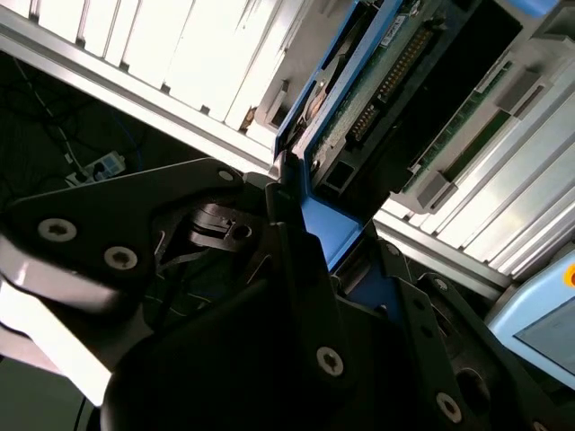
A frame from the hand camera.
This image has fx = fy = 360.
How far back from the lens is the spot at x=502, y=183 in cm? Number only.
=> 36.2
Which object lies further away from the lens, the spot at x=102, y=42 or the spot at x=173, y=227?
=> spot at x=102, y=42
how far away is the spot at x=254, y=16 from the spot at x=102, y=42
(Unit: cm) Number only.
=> 13.5
